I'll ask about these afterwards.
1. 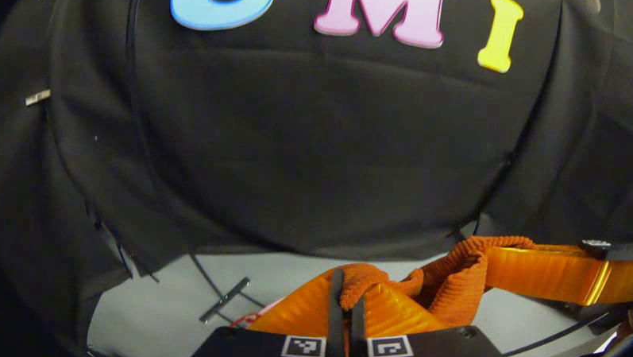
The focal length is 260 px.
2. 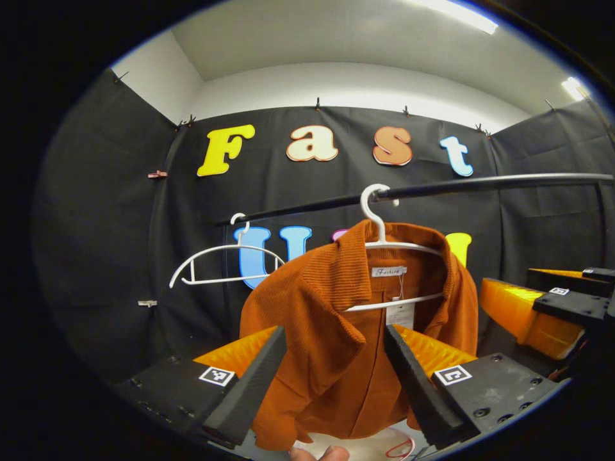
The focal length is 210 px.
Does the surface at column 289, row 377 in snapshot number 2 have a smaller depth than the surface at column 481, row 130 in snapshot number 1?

yep

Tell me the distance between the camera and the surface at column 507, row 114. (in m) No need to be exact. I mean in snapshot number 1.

0.69 metres

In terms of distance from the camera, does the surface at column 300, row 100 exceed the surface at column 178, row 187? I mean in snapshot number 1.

nope

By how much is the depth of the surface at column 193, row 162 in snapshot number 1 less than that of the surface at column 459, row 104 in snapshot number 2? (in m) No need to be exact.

0.45 metres

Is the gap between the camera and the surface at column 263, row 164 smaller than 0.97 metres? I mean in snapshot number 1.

yep

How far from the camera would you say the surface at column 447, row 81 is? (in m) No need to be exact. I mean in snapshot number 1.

0.60 metres

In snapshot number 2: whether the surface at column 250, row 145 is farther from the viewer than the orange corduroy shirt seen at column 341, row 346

yep

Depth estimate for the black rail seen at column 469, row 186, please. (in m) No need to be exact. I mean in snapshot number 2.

0.19 metres

